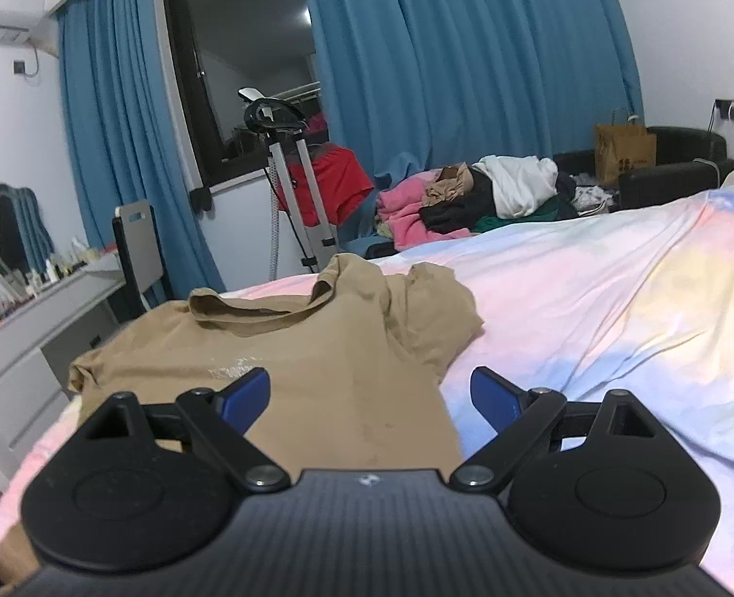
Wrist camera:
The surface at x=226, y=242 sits one hundred sixty-eight centimetres from the camera.
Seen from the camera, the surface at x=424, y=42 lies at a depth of one hundred twenty-four centimetres.
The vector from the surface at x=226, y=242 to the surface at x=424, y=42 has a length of one hundred thirty-three centimetres.
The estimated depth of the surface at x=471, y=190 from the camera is one hundred ten centimetres.
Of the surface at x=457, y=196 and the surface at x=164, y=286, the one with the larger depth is the surface at x=164, y=286.
